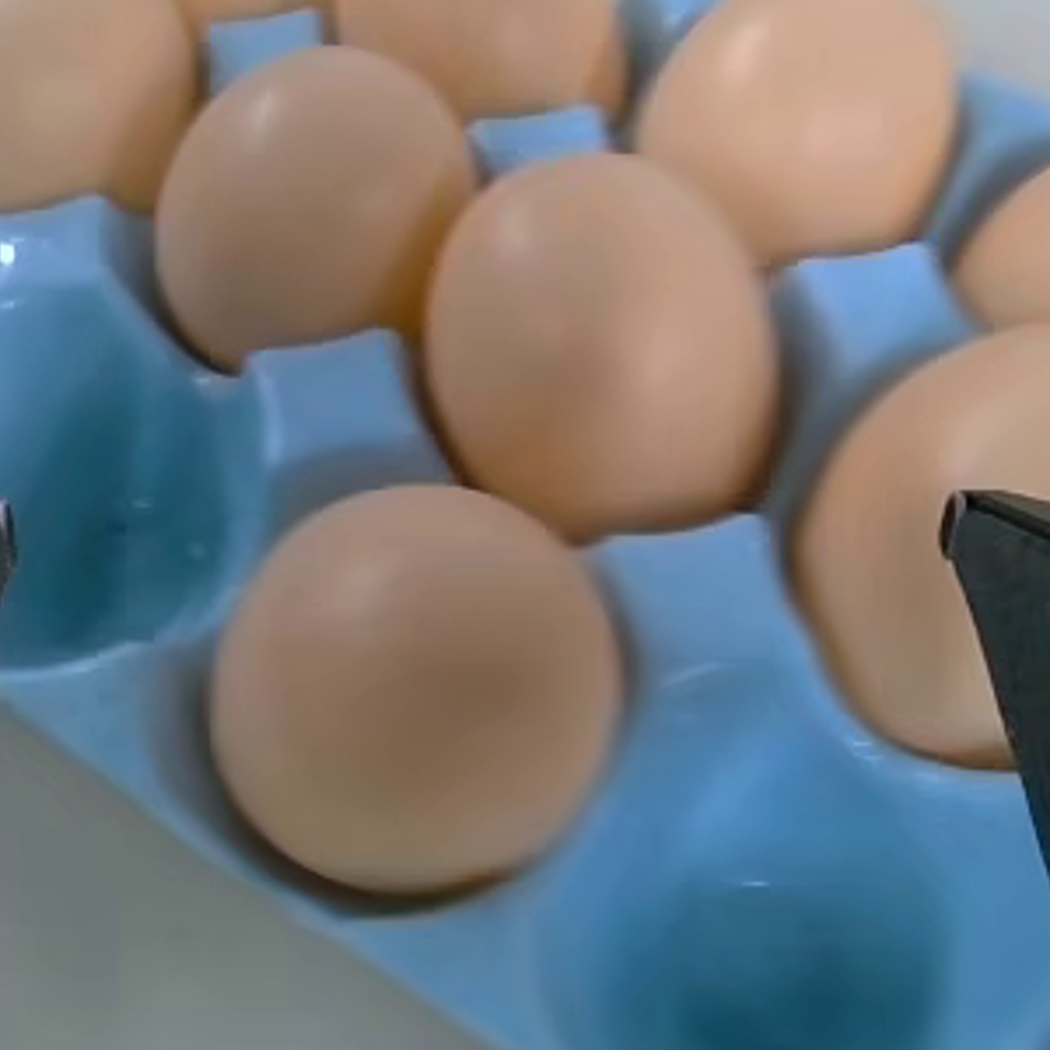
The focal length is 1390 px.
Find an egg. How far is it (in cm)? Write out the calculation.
Location: (411, 684)
Endpoints: (323, 878), (507, 508)
Span in pixels = √((507 - 323)² + (878 - 508)²) = 413 px
True span ≈ 3.9 cm
Distance = focal length · true span / span in pixels = 1390 · 3.9 / 413 = 13.1 cm
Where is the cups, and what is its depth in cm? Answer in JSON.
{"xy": [120, 519], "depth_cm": 17.3}
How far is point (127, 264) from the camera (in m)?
0.169
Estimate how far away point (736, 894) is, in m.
0.135
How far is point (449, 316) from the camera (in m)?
0.150
